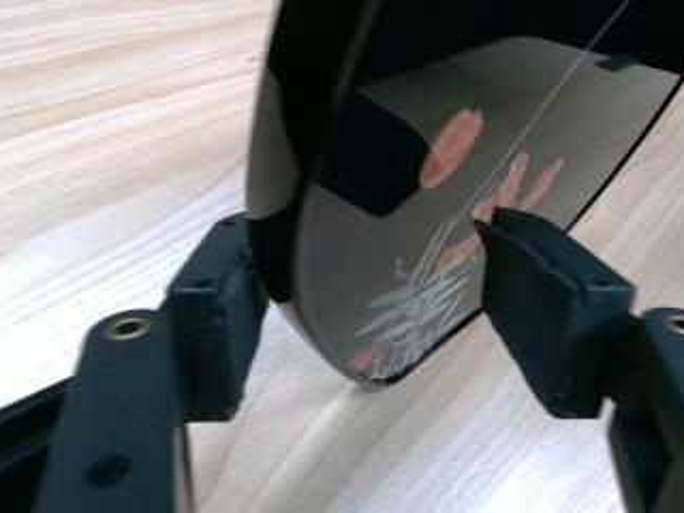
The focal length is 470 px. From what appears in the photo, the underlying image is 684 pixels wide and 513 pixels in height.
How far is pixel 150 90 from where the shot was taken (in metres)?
0.237

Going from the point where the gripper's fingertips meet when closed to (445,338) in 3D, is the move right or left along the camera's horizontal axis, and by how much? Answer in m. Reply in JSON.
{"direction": "right", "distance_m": 0.031}

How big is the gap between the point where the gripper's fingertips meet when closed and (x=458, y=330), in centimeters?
9.6

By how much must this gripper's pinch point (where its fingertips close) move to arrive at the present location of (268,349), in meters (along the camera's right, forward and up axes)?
(-0.039, 0.064, -0.033)

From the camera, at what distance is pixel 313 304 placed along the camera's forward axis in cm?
8.0

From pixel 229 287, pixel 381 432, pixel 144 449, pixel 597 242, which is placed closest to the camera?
pixel 144 449

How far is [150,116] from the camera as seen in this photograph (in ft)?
0.746

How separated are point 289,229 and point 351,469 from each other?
121mm

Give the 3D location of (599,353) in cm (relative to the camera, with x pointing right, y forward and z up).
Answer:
(4.3, 7.7, -1.6)

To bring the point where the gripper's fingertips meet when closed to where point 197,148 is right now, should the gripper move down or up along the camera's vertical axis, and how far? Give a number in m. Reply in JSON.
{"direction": "up", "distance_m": 0.054}

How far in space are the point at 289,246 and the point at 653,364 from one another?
0.176 ft

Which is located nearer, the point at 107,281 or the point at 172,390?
the point at 172,390

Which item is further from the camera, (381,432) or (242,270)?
(381,432)

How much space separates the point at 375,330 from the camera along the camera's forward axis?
0.120 m

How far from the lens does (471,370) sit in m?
0.189

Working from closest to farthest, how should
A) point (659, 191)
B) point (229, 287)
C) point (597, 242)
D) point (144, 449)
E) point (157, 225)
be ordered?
point (144, 449) < point (229, 287) < point (157, 225) < point (597, 242) < point (659, 191)

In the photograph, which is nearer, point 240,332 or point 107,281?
point 240,332

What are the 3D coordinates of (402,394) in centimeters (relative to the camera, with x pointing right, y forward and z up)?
(2.3, 17.7, -5.3)

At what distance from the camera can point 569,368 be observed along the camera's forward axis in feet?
0.258

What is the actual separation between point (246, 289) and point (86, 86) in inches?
7.96

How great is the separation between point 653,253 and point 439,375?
0.514 ft

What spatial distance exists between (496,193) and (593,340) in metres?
0.039

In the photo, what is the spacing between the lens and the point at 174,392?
61 millimetres

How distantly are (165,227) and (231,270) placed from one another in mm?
126

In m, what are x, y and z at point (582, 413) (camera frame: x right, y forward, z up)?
(0.044, 0.083, -0.029)

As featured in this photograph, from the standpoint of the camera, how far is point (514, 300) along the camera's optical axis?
0.090 metres

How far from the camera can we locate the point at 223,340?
7.7cm
